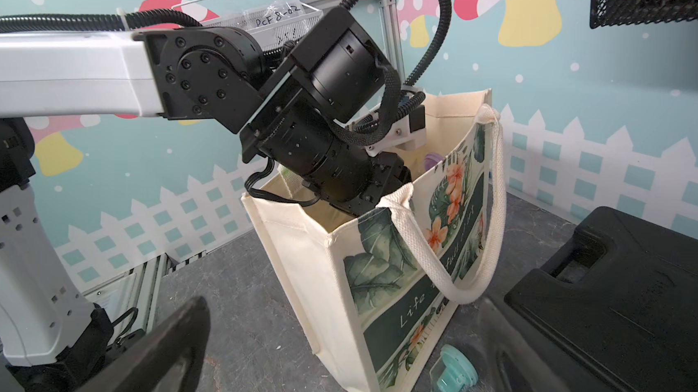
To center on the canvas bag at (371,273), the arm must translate right.
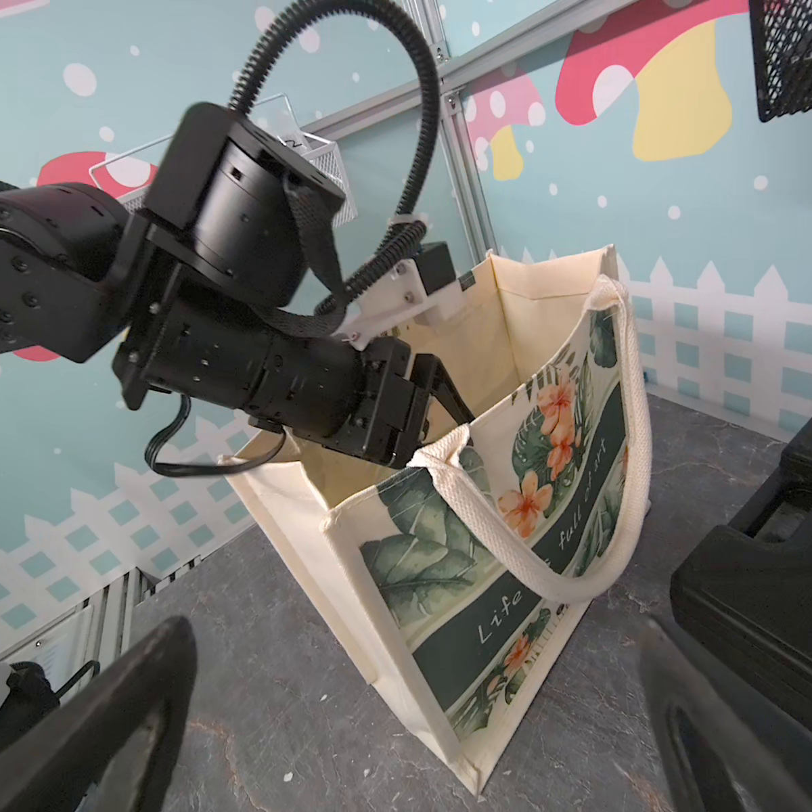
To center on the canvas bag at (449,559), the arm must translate right.
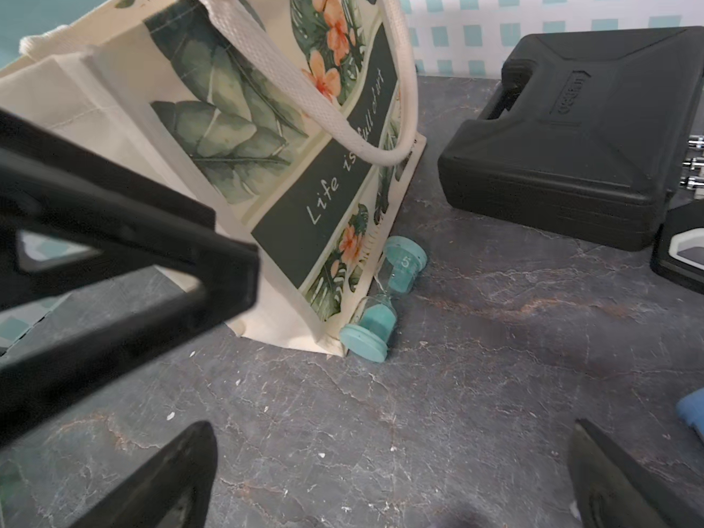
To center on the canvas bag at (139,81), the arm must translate left.
